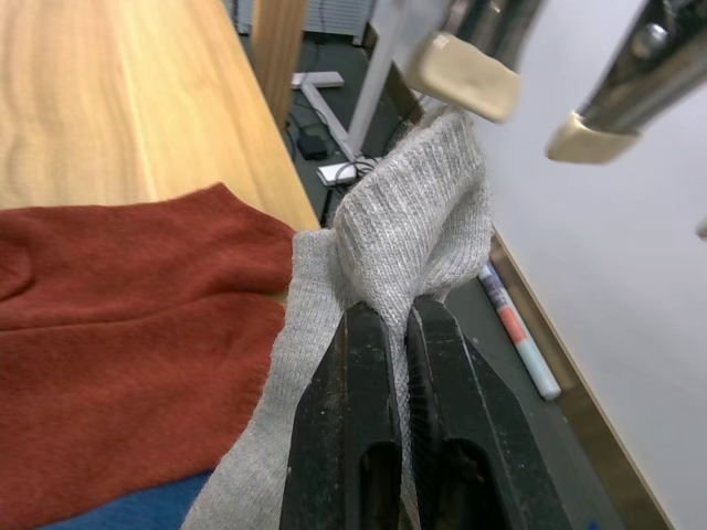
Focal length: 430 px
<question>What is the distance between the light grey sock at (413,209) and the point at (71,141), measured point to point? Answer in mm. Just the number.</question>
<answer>301</answer>
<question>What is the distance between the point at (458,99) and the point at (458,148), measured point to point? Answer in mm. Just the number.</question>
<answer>14</answer>
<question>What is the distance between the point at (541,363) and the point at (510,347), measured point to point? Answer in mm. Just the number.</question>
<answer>85</answer>
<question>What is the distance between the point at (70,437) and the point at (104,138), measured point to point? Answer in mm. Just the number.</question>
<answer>216</answer>
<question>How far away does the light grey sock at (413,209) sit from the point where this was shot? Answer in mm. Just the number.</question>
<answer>92</answer>
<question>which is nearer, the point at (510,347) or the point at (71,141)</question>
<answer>point at (71,141)</answer>
